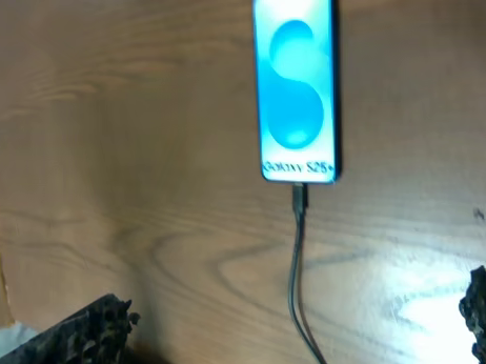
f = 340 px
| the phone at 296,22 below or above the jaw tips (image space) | above |
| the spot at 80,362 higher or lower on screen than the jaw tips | lower |
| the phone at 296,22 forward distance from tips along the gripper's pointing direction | 0.220 m |
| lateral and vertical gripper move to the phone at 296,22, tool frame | right by 0.009 m; up by 0.078 m |
